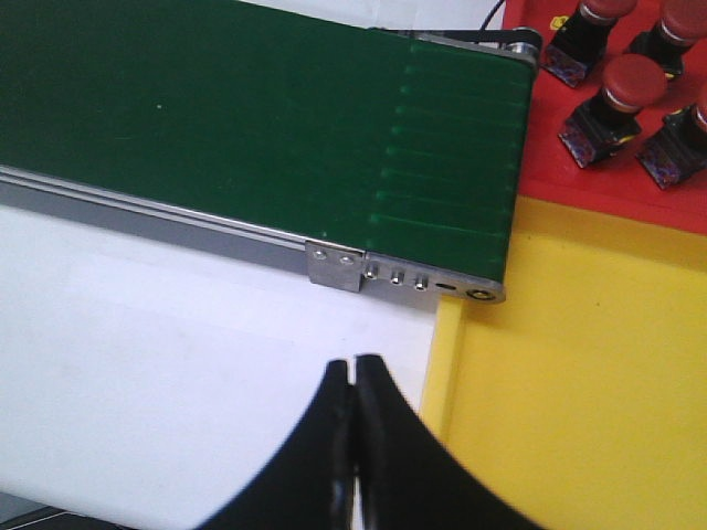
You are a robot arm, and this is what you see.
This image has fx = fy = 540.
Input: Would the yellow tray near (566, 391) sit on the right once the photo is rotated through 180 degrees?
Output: no
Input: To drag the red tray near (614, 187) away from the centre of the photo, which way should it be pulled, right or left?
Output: right
